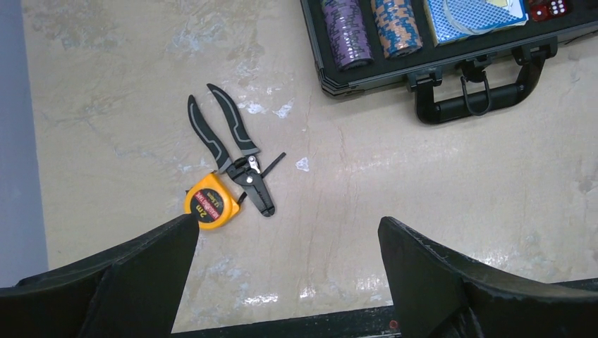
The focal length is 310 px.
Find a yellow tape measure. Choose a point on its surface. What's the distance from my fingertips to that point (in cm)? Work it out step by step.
Where the fingertips would meet: pixel (287, 220), depth ≈ 14.8 cm
Yellow tape measure: pixel (210, 203), depth ≈ 35.2 cm
Ahead = object depth - fingertip depth = 35.2 - 14.8 = 20.4 cm
Right of the fingertips ≈ -10.0 cm
Down from the fingertips ≈ 1.4 cm
Total distance = √(ahead² + right² + down²) = √(20.4² + (-10.0)² + 1.4²) = 22.8 cm
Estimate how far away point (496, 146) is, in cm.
35.7
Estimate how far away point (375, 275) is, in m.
0.358
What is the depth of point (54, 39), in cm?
39.5
